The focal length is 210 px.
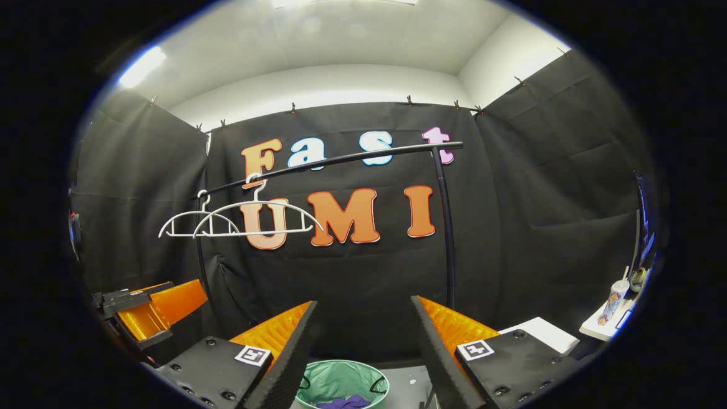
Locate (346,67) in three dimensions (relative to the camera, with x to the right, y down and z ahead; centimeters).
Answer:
(-16.0, -164.4, 162.1)

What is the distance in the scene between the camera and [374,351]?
3.090 feet

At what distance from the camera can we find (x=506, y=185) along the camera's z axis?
1004 millimetres

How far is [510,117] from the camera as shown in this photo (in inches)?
35.86

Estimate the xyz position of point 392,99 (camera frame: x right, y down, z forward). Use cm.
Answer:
(20.9, -85.8, 124.5)

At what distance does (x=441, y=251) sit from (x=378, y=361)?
0.939 meters

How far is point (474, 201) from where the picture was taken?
1.087m

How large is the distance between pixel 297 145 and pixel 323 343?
4.751 feet

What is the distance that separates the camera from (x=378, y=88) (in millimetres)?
1575

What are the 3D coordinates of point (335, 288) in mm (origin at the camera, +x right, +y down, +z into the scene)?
(-154, 528, 1017)

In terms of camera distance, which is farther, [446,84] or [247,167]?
[446,84]

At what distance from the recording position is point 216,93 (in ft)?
4.510

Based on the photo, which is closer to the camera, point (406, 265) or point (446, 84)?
point (406, 265)

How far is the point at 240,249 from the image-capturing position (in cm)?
107.1

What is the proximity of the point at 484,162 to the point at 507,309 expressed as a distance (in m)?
1.127

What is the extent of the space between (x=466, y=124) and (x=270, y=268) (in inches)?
65.69

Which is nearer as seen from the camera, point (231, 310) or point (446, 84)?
point (231, 310)

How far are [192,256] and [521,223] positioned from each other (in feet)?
6.283

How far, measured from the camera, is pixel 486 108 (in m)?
1.086

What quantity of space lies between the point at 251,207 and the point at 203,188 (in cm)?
45.9

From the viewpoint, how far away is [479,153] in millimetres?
1134
